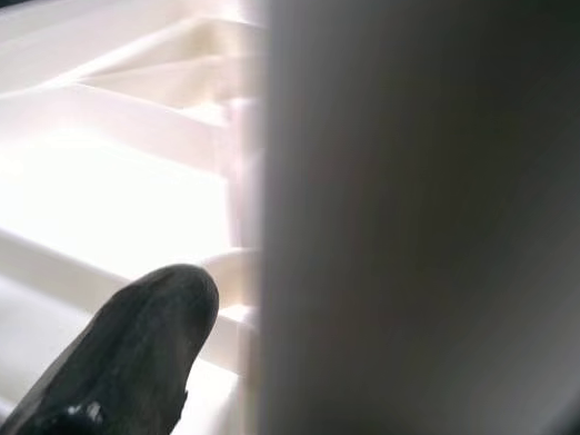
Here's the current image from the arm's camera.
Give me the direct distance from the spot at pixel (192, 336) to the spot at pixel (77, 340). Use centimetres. 2.2cm
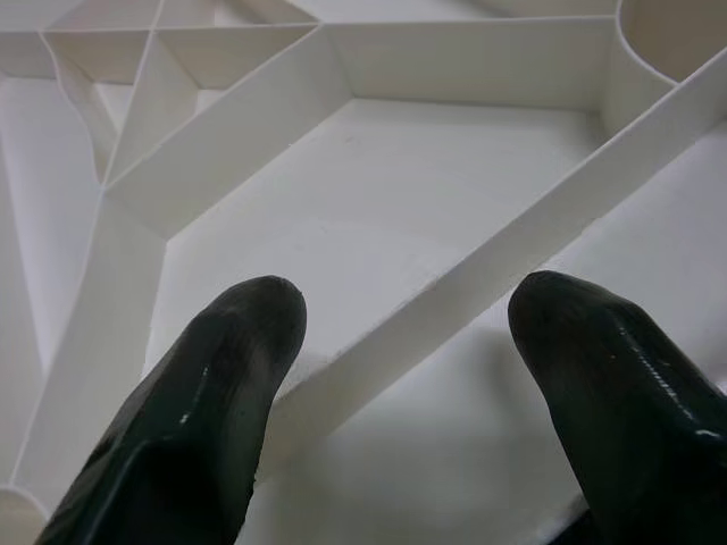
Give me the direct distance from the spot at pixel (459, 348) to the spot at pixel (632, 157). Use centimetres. 6.6cm
